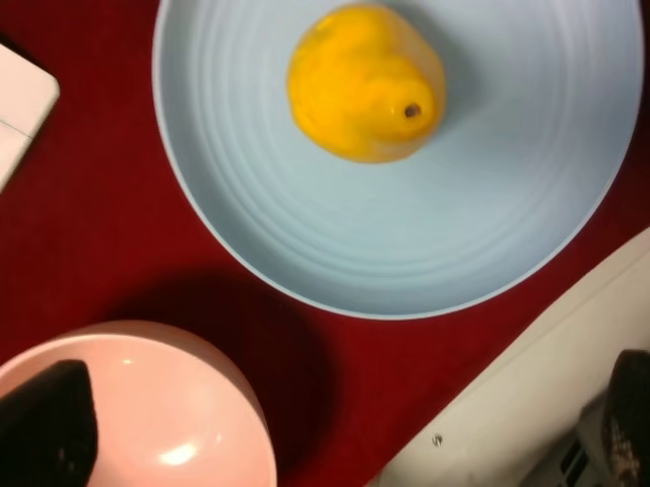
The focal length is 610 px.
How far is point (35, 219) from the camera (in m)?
0.327
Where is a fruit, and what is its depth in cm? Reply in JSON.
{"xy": [367, 78], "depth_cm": 24.3}
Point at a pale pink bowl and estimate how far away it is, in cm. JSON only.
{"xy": [181, 420], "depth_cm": 35.6}
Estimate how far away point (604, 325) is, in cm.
50.9
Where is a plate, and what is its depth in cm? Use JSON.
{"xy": [428, 233], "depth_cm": 32.7}
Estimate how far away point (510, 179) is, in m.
0.318
